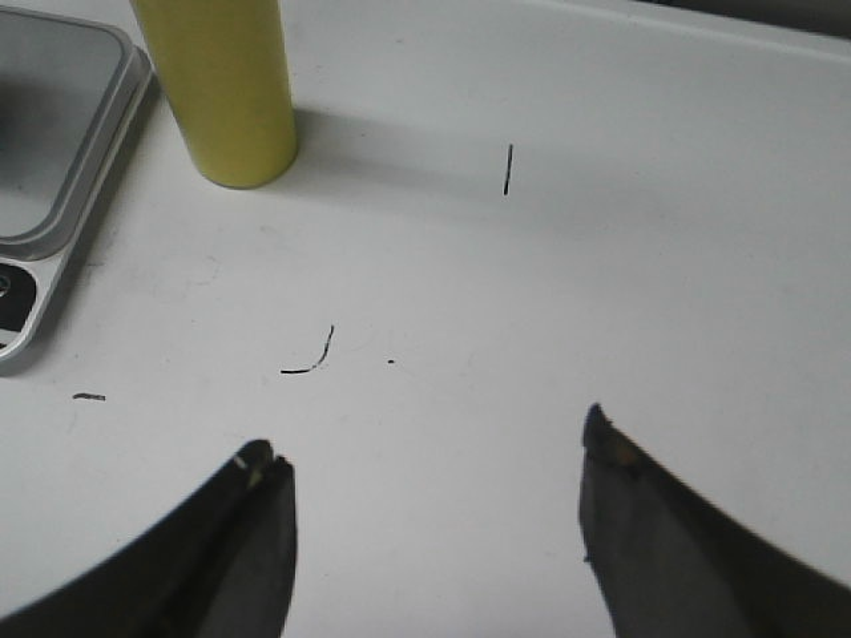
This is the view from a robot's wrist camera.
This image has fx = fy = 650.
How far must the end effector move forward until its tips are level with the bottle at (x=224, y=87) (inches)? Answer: About 8.8 inches.
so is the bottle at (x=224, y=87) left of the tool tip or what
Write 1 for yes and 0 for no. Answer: 1
